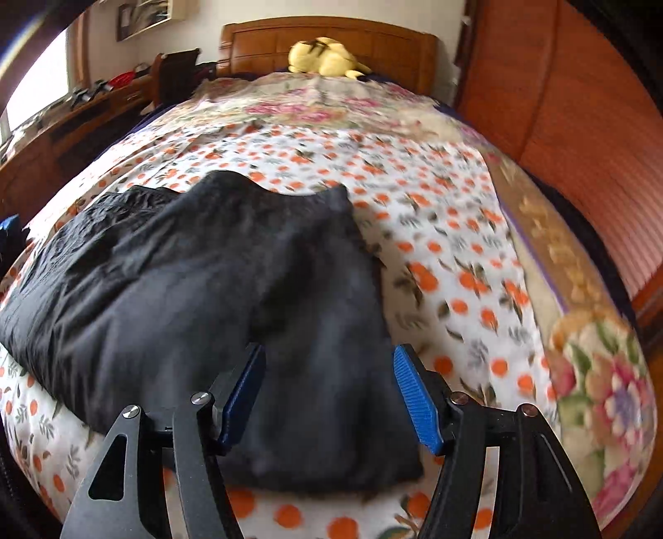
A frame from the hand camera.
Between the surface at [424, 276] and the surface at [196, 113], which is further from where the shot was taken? the surface at [196, 113]
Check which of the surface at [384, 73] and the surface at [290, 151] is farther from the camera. the surface at [384, 73]
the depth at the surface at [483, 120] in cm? 86.5 cm
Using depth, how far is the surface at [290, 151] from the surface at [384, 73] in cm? 140.5 cm
